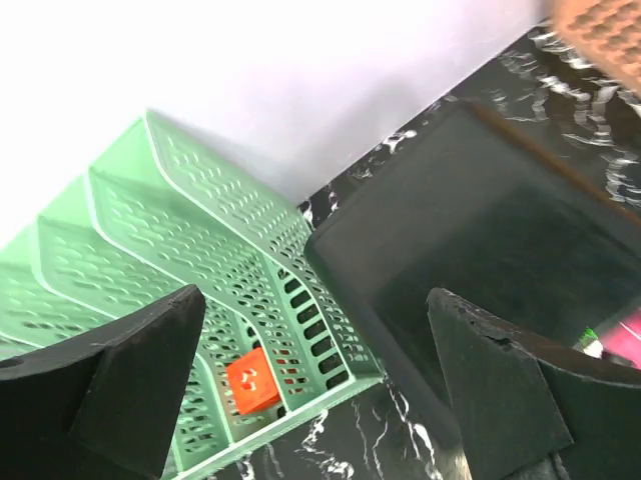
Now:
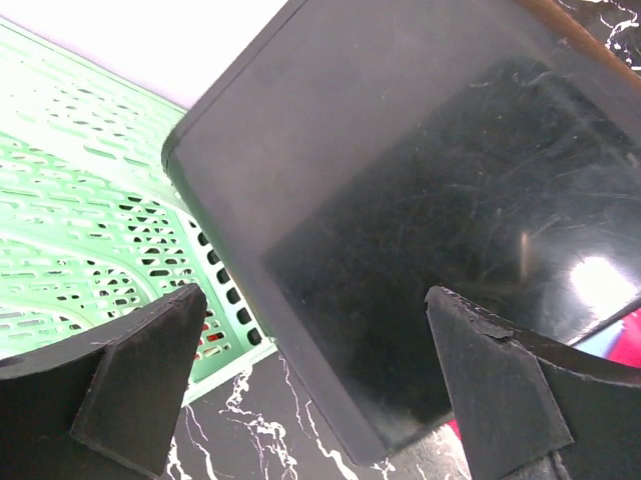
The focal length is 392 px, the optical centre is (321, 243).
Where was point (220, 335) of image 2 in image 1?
[303, 380]
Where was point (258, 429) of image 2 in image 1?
[329, 468]
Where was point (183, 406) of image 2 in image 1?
[263, 444]
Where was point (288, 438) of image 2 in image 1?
[356, 477]
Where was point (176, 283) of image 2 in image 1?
[274, 334]
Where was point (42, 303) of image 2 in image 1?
hidden
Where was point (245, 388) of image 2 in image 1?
[320, 430]
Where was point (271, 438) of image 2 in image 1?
[340, 477]
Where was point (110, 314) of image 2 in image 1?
[218, 355]
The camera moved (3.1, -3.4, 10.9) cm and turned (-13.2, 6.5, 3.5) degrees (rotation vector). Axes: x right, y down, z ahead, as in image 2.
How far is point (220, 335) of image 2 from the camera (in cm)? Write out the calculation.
Match in image 1: (303, 380)
Lens distortion: small
Corrected for the turn = (303, 380) rotated by (13.2, -6.5, -3.5) degrees = (265, 288)
Disparity in y = 288 − 335 = -47 px
Pixels from centre = 288 − 243 = 45 px
Depth = (focal length × move down − pixels from centre × move ahead) / disparity = (392 × (-3.4) − 45 × 10.9) / (-47) = (-1332.8 − 490.5) / (-47) = -1823.3 / (-47) = 38.8 cm
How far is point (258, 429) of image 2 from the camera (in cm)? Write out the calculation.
Match in image 1: (329, 468)
Lens distortion: small
Corrected for the turn = (329, 468) rotated by (13.2, -6.5, -3.5) degrees = (295, 361)
Disparity in y = 361 − 429 = -68 px
Pixels from centre = 361 − 243 = 118 px
Depth = (focal length × move down − pixels from centre × move ahead) / disparity = (392 × (-3.4) − 118 × 10.9) / (-68) = (-1332.8 − 1286.2) / (-68) = -2619 / (-68) = 38.5 cm
